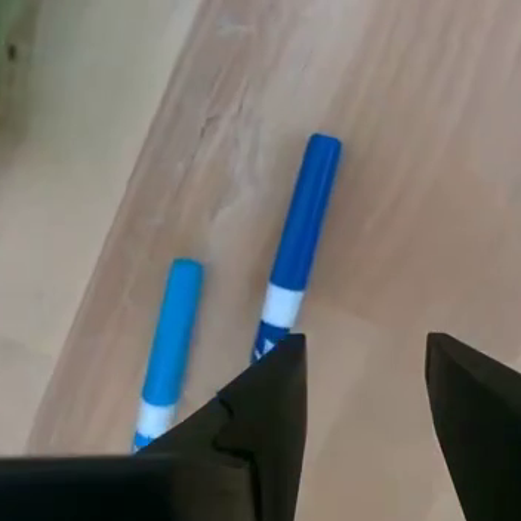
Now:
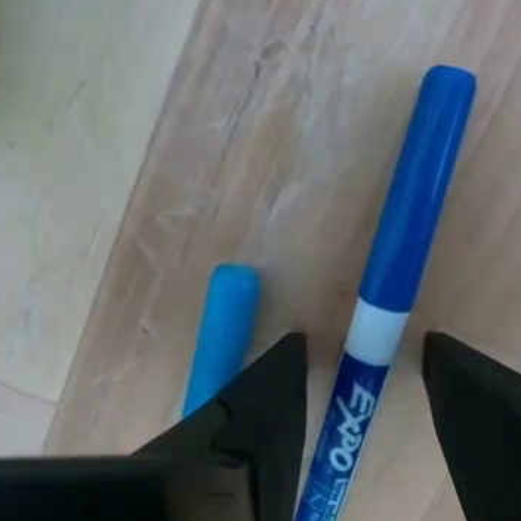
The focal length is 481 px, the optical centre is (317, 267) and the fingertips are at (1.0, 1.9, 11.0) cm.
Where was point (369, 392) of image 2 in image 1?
[274, 339]
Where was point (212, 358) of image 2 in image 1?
[171, 327]
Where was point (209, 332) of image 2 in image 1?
[168, 307]
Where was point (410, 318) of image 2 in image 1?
[306, 295]
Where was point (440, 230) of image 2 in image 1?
[325, 235]
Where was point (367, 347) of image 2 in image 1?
[276, 315]
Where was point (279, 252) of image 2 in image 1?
[218, 250]
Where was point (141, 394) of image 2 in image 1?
[118, 352]
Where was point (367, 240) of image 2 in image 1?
[275, 245]
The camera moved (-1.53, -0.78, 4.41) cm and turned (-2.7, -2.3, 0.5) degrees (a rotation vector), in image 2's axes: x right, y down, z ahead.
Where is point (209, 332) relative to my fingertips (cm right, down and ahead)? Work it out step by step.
In image 1: (168, 307)
Lens distortion: small
Corrected for the turn = (168, 307) rotated by (2.7, 2.3, -0.5) degrees = (190, 285)
Parallax in y = 285 − 332 = -47 px
Pixels from centre = 285 − 267 = 18 px
Depth = (focal length × move down − pixels from centre × move ahead) ÷ parallax = (481 × (-0.78) − 18 × 4.41) ÷ (-47) = (-375.18 − 79.38) ÷ (-47) = -454.56 ÷ (-47) = 9.7 cm
Right of the camera = (x − centre x) × depth ÷ focal length = (209 − 317) × 9.7 ÷ 481 = -2.2 cm
Down from the camera = (y − centre y) × depth ÷ focal length = (332 − 267) × 9.7 ÷ 481 = 1.3 cm
Offset = (right, down, depth) − fingertips = (-2.2, 1.3, 9.7) − (1.0, 1.9, 11.0) = (-3.2, -0.6, -1.3) cm
Between the fingers? maybe
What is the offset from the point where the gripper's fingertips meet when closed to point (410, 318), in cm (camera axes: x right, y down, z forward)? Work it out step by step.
In image 1: (306, 295)
Lens distortion: small
Corrected for the turn = (306, 295) rotated by (2.7, 2.3, -0.5) degrees = (325, 272)
Parallax in x = 325 − 410 = -85 px
Pixels from centre = 325 − 317 = 8 px
Depth = (focal length × move right − pixels from centre × move ahead) ÷ parallax = (481 × (-1.53) − 8 × 4.41) ÷ (-85) = (-735.93 − 35.28) ÷ (-85) = -771.21 ÷ (-85) = 9.1 cm
Right of the camera = (x − centre x) × depth ÷ focal length = (410 − 317) × 9.1 ÷ 481 = 1.8 cm
Down from the camera = (y − centre y) × depth ÷ focal length = (318 − 267) × 9.1 ÷ 481 = 1.0 cm
Offset = (right, down, depth) − fingertips = (1.8, 1.0, 9.1) − (1.0, 1.9, 11.0) = (0.8, -0.9, -1.9) cm
Between the fingers? maybe
